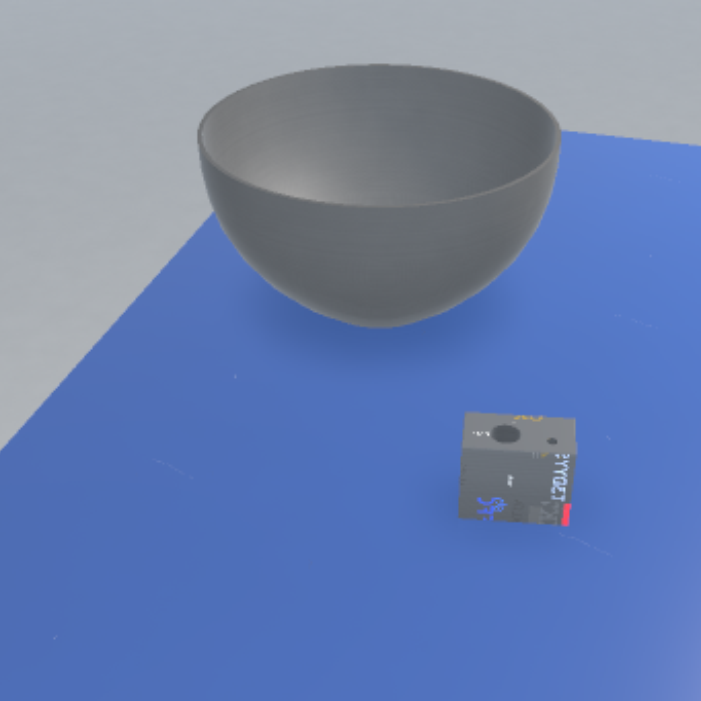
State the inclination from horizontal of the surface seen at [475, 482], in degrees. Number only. 90
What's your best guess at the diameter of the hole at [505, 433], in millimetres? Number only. 17
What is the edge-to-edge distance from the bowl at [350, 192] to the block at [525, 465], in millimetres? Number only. 108
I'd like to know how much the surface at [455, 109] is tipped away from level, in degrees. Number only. 83
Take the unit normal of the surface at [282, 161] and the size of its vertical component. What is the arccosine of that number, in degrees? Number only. 65
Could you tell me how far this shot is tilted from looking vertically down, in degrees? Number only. 58
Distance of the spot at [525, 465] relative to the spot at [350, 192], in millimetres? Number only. 346
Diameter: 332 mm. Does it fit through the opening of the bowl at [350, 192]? Nope
